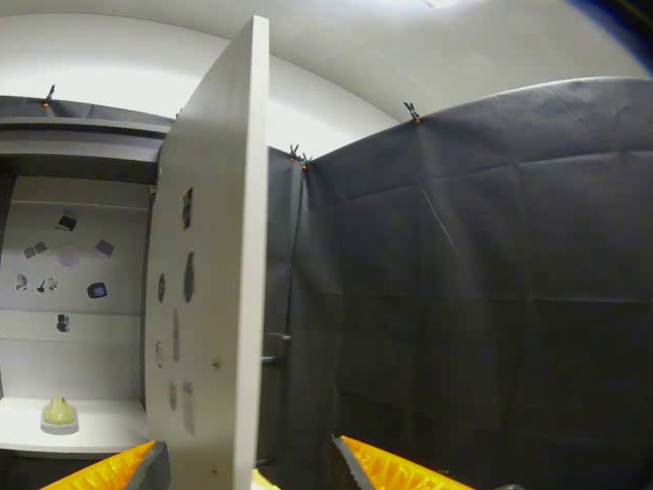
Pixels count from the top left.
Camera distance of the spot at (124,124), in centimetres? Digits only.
49
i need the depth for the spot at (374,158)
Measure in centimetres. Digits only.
125
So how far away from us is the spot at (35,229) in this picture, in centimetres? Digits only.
57
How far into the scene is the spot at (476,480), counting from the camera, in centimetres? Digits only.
65
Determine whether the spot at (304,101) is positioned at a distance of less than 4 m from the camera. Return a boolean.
true
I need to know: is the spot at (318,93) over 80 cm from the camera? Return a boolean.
true
